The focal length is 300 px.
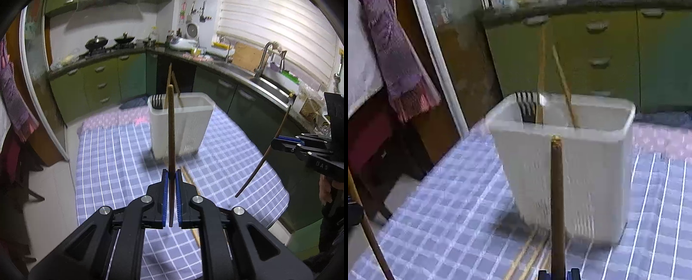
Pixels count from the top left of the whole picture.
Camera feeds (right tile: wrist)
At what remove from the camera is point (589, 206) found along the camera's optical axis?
30.3cm

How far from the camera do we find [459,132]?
1460 mm

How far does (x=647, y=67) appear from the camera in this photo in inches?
65.75

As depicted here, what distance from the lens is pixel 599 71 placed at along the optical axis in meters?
1.755

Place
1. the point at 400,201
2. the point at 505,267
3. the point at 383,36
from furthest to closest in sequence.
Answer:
the point at 400,201
the point at 383,36
the point at 505,267

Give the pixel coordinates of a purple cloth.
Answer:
(386, 29)

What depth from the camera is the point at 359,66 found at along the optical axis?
118.7 centimetres

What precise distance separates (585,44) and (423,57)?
35.67 inches

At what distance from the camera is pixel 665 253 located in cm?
29.6

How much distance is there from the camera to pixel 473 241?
1.256 ft

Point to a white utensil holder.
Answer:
(571, 170)

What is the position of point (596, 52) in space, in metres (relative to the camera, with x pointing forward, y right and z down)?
(1.686, 0.431, -0.535)

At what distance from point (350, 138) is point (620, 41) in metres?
1.509

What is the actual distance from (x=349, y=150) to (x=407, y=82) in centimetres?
41.4

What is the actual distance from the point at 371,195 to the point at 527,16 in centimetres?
128.8

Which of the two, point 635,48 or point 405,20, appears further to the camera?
point 635,48

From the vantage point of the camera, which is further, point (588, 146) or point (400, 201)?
point (400, 201)

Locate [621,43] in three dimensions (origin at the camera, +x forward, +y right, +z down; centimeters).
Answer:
(161.9, 56.5, -58.4)

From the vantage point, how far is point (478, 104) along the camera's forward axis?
5.540 ft
